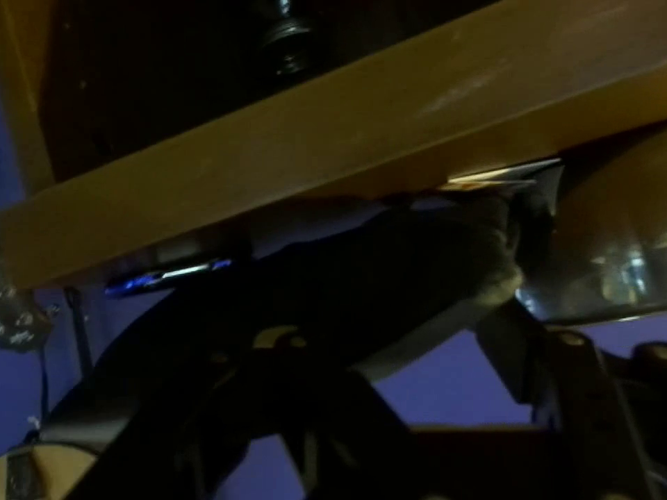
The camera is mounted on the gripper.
farther from viewpoint the surface at (267, 126) vs the surface at (26, 123) - the surface at (26, 123)
farther object (the surface at (445, 74) | the surface at (28, 126)) - the surface at (28, 126)
viewer distance to the surface at (26, 459) - 52.6 centimetres
